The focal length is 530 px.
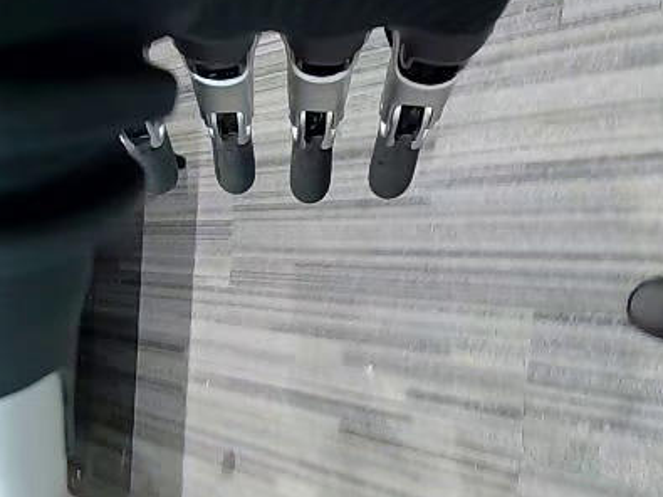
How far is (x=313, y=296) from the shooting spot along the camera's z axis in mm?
753

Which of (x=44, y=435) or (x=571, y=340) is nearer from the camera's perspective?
(x=44, y=435)

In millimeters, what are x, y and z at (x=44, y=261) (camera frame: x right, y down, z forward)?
(-37, 1, 64)

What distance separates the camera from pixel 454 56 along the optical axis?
4.38 inches

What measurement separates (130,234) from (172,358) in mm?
256

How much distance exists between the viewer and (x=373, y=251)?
0.714 metres

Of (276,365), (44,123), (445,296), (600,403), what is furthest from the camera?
(276,365)

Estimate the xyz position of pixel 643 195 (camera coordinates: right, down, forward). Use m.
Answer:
(0.310, -0.049, 0.580)

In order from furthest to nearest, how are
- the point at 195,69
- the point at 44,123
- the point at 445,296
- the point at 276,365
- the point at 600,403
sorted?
1. the point at 276,365
2. the point at 445,296
3. the point at 600,403
4. the point at 195,69
5. the point at 44,123

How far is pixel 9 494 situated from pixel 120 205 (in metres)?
0.045

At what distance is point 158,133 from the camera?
13.7 centimetres

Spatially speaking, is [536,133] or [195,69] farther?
[536,133]

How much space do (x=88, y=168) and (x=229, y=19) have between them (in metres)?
0.032

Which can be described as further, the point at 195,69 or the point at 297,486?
the point at 297,486

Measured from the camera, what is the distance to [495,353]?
0.622 meters

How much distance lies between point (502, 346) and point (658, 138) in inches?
10.06

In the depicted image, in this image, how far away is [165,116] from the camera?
81 mm

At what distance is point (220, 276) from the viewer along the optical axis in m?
0.845

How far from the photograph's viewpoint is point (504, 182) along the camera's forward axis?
2.113 feet

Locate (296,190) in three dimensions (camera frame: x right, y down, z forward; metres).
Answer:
(-0.013, -0.020, 0.187)

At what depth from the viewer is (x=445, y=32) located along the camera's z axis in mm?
94

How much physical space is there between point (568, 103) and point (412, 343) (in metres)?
0.314

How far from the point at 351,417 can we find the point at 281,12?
673mm
